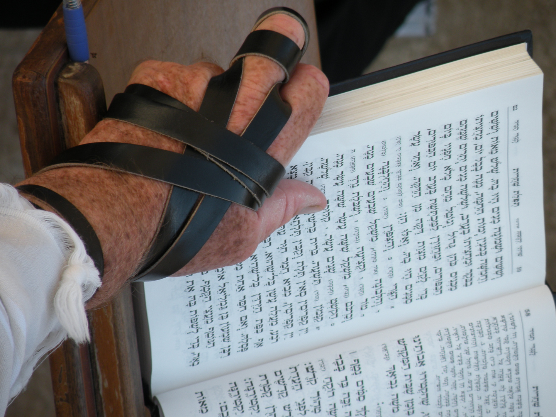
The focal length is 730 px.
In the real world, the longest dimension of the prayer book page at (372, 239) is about 26 centimetres.
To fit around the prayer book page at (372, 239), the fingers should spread 12 centimetres.
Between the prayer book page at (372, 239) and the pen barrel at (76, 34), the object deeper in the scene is the prayer book page.
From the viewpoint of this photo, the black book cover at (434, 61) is 40 centimetres away.
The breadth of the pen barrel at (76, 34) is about 1 centimetre.
